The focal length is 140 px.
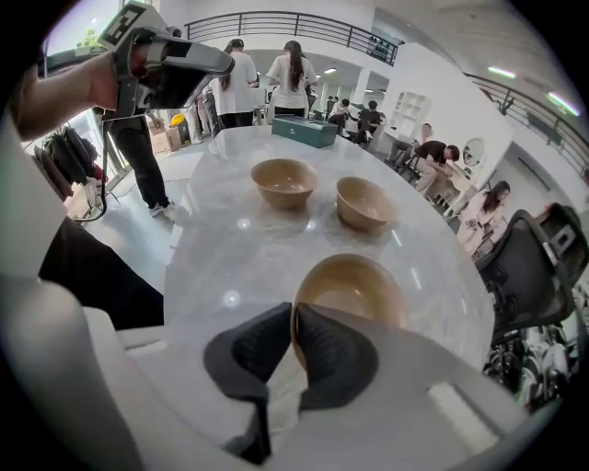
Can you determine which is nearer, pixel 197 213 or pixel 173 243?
pixel 173 243

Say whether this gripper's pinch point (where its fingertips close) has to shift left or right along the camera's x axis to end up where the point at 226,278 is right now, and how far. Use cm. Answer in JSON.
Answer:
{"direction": "left", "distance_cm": 7.8}

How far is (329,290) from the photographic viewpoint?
143 mm

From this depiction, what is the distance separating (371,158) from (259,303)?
0.68m

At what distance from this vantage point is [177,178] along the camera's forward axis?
1.55 meters

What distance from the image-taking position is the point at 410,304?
0.523 ft

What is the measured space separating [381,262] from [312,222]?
0.440 ft

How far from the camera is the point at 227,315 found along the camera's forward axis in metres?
0.13

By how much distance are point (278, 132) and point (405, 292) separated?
2.252ft

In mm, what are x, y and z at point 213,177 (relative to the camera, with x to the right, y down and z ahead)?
(-199, -140, 299)

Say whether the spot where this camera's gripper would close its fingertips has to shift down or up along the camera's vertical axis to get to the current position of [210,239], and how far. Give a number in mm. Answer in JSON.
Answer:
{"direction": "up", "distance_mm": 44}

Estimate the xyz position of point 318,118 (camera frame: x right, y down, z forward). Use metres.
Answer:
(0.792, -3.803, 3.740)

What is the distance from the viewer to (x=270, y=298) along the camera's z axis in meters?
0.15

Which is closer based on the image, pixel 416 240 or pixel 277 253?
pixel 277 253

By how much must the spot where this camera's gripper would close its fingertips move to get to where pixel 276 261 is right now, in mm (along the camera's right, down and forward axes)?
(-18, -15, 77)

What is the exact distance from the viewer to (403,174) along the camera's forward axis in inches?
98.04

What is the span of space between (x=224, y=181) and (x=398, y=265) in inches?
15.47

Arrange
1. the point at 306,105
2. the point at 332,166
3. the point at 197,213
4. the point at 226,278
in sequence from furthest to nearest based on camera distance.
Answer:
1. the point at 306,105
2. the point at 332,166
3. the point at 197,213
4. the point at 226,278

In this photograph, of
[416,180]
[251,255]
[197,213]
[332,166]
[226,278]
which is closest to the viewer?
[226,278]

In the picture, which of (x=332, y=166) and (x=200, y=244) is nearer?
(x=200, y=244)

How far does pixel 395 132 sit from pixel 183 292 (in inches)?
186.25

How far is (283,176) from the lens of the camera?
0.27 meters

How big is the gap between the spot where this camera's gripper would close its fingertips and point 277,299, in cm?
5.2

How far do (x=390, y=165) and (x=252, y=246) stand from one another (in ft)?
13.00

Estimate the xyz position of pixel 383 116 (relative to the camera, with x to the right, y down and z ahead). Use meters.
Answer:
(2.618, -3.479, 2.934)

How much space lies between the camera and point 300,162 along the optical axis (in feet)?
0.85

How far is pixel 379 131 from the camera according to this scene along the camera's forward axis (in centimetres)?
301.7
